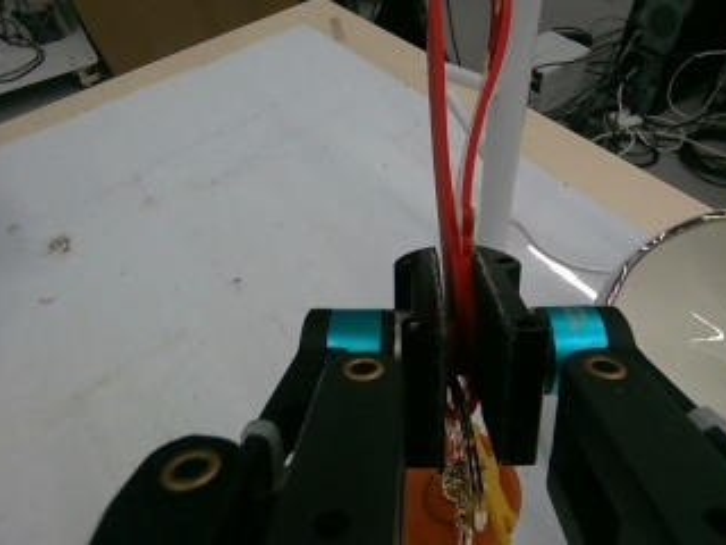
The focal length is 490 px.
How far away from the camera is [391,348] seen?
83 millimetres

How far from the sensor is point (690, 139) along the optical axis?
4.425 ft

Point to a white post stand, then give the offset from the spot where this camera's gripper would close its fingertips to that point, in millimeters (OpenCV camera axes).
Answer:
[511, 116], offset (58, -86, 134)

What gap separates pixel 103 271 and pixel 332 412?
0.37m

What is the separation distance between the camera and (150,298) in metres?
0.35

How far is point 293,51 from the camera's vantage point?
556 millimetres

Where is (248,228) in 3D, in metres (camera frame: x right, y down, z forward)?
(-0.087, -0.034, 0.388)

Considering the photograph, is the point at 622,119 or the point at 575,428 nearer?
the point at 575,428

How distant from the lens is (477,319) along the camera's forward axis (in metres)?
0.10

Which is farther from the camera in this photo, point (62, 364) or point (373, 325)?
point (62, 364)

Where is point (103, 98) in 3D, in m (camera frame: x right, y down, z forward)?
(-0.281, -0.189, 0.557)

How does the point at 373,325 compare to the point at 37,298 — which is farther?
the point at 37,298

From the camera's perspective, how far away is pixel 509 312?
8.1 cm

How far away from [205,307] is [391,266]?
0.13 metres

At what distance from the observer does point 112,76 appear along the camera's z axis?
1795mm

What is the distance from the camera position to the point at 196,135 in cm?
47.4

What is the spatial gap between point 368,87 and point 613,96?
1.33 m

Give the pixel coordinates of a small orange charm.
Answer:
[493, 502]

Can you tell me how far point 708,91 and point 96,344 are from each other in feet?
5.69
